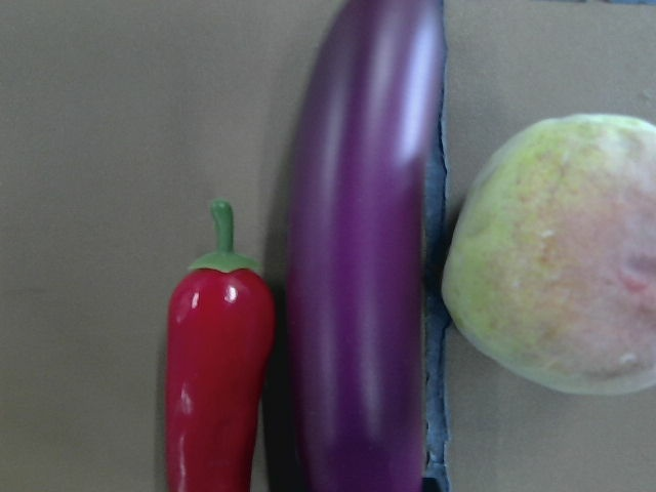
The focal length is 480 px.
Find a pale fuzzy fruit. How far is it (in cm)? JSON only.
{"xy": [549, 281], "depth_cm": 11.1}
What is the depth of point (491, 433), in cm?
16.7
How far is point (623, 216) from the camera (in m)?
0.11
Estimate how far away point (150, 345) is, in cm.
16.5
